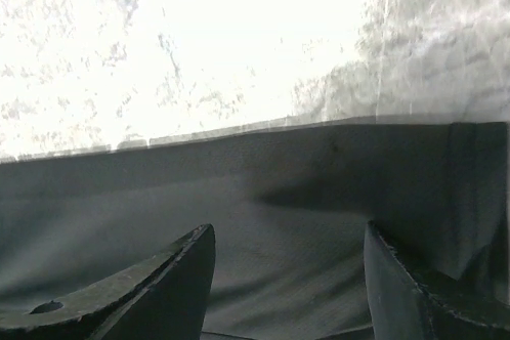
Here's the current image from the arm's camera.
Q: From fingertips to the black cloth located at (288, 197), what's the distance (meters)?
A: 0.015 meters
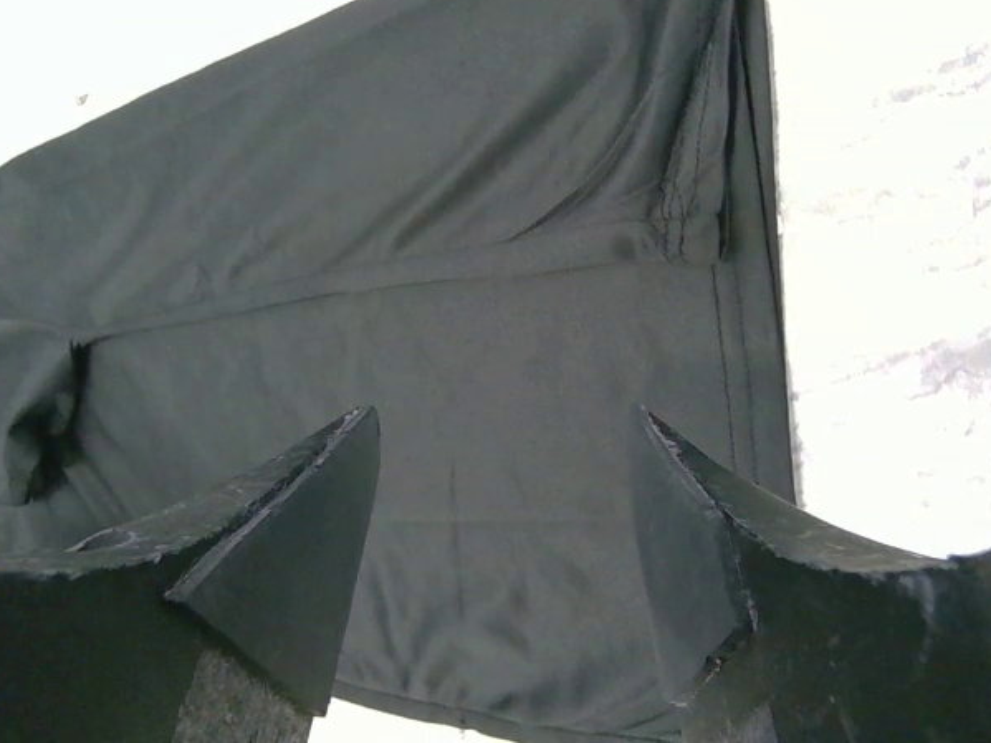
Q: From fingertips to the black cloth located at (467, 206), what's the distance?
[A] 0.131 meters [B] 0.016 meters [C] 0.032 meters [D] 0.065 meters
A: [A] 0.131 meters
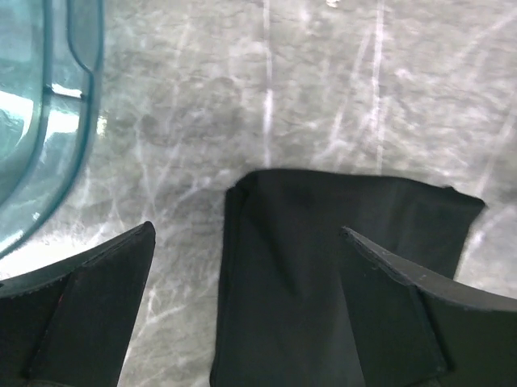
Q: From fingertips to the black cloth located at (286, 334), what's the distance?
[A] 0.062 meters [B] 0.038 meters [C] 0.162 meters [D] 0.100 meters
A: [C] 0.162 meters
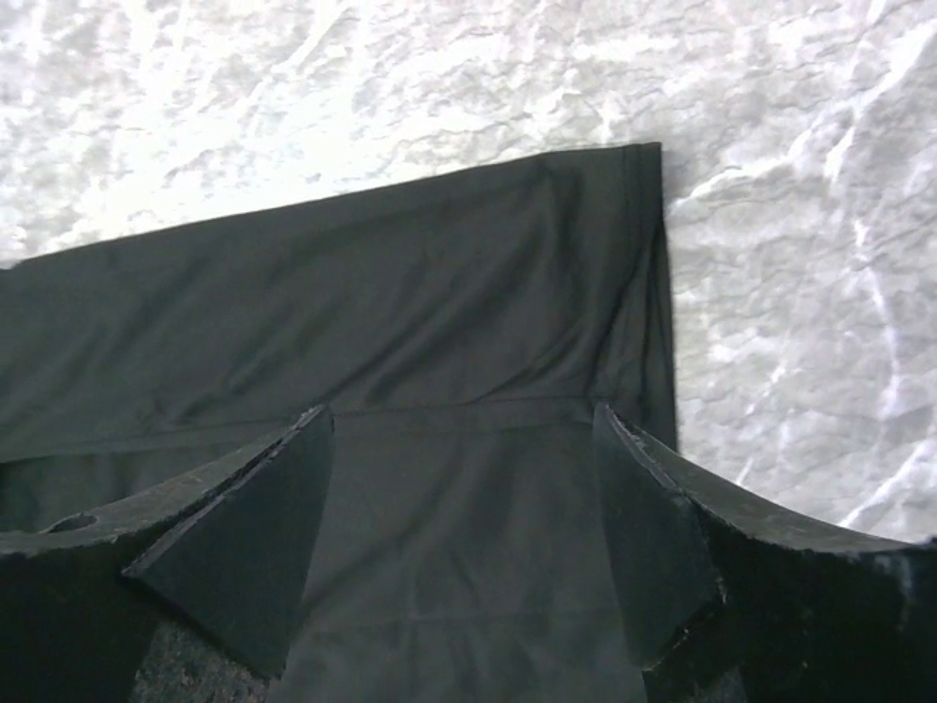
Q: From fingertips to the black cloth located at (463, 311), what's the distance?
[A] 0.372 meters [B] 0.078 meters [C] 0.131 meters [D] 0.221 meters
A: [C] 0.131 meters
